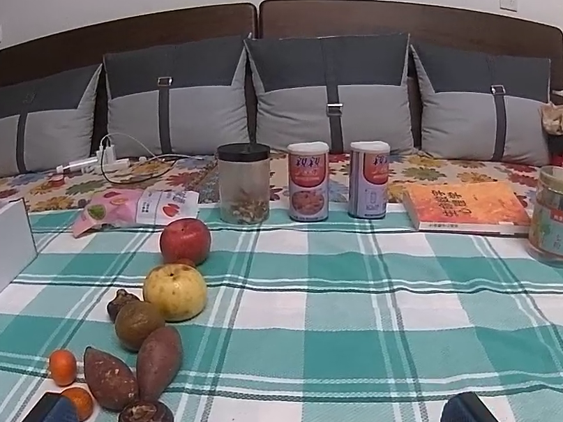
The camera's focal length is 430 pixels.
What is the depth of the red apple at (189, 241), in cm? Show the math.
Real span ≈ 6.6 cm
Edge pixels: (160, 238), (210, 244)
Span in pixels = √((210 − 160)² + (244 − 238)²) = 50 px
Depth = focal length × real span ÷ span in pixels = 430 × 6.6 ÷ 50 = 56.8 cm
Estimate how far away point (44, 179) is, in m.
1.39
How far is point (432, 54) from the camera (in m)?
1.32
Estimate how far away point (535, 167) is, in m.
1.29
